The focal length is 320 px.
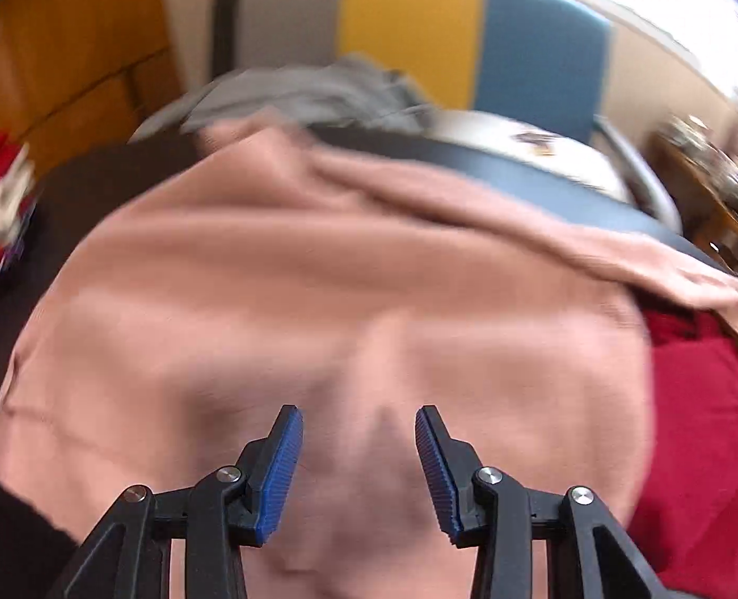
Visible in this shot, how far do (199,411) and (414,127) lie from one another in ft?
2.434

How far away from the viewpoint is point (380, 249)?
0.605ft

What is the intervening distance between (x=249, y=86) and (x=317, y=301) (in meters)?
0.741

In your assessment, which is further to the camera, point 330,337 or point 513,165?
point 513,165

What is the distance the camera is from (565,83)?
0.597m

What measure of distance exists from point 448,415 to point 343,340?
66 mm

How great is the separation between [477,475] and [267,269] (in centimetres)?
16.1

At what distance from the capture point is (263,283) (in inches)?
7.39

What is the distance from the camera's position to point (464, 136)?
57.6cm

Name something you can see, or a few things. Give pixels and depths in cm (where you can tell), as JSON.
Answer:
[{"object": "pink sweater", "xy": [312, 317], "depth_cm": 17.8}, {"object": "red garment", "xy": [706, 432]}]

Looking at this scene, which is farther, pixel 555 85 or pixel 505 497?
pixel 555 85

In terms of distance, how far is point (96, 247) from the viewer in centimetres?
18.9

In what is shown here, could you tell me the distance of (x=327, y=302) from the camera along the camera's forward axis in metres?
0.183

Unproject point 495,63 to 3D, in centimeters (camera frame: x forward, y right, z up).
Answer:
(62.6, 32.8, 61.8)

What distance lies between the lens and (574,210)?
29.6 centimetres

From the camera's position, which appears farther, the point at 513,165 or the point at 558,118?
the point at 558,118

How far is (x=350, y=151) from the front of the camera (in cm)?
34.2

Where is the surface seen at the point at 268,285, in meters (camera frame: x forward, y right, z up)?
(0.187, -0.060, 0.009)
